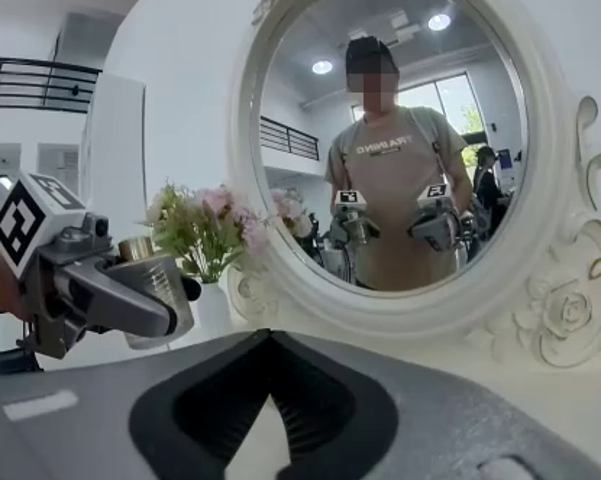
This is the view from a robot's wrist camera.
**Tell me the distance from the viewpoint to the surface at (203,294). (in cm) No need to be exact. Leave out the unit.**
38

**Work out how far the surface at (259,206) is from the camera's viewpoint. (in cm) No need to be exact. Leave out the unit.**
42

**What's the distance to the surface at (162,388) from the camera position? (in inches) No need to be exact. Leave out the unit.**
2

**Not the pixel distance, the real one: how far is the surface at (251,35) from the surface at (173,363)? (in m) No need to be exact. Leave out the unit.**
0.53

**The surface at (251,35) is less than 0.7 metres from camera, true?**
yes

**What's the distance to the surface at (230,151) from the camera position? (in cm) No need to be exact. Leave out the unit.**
41

